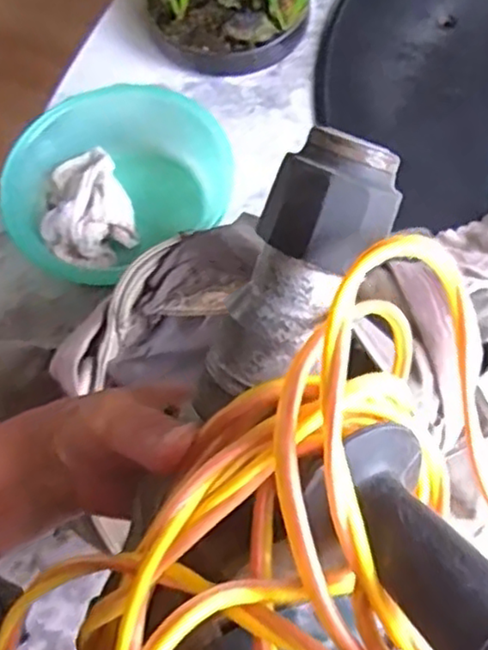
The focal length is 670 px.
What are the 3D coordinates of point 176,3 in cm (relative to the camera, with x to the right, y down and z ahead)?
(-7.7, -37.0, 75.8)

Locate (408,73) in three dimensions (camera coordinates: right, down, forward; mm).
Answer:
(193, -296, 755)

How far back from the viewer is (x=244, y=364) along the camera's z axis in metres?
0.287

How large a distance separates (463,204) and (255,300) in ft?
1.470

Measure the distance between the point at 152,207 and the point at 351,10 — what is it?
0.354m

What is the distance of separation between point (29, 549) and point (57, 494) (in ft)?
0.897

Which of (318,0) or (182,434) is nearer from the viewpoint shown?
(182,434)

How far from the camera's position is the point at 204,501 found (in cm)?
24.8

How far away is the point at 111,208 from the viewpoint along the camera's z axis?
2.209 feet

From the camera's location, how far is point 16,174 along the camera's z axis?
27.41 inches

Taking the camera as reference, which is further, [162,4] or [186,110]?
[162,4]

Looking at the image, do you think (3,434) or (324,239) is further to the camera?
(3,434)

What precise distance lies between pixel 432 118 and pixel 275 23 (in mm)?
214

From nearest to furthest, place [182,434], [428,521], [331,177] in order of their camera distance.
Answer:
[428,521]
[331,177]
[182,434]

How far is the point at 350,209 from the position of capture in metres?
0.264

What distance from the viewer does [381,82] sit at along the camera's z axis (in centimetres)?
75.1

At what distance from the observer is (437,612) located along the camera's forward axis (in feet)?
0.686

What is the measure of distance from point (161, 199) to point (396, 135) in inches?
10.51

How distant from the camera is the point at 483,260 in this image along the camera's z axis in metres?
0.621

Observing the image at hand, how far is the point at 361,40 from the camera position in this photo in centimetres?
77.9

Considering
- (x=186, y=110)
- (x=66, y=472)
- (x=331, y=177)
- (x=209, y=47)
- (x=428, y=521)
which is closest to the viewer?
(x=428, y=521)

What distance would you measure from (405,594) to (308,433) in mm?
62

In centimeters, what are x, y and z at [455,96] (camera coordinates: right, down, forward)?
(24.1, -26.1, 73.1)
